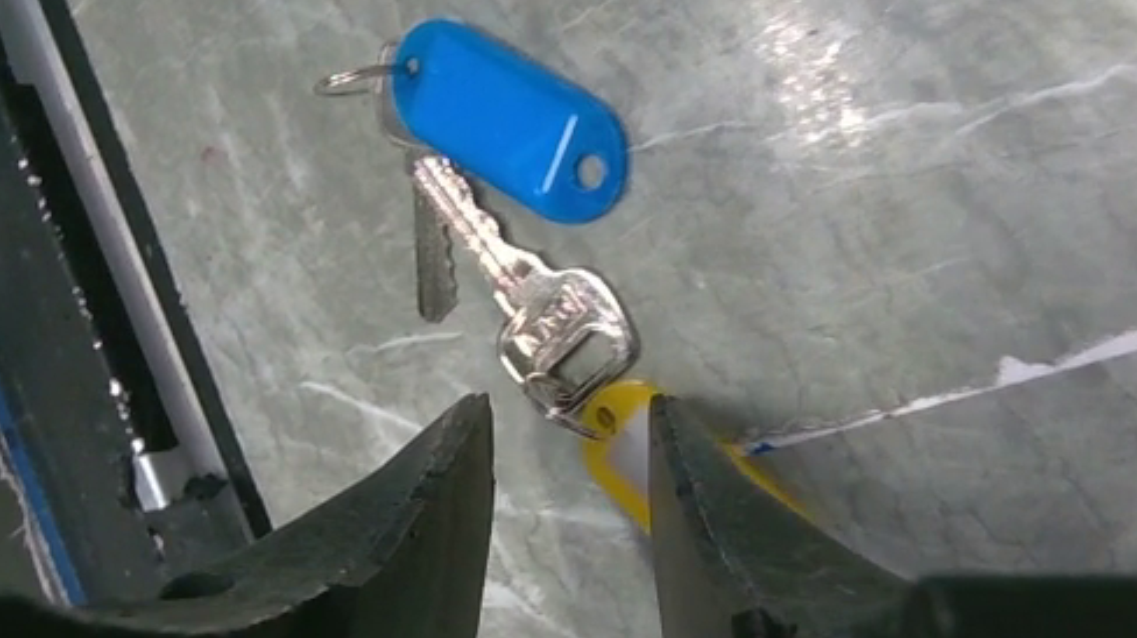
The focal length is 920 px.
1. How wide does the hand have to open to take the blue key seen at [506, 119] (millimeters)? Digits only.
22
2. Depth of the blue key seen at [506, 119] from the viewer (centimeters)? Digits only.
15.1
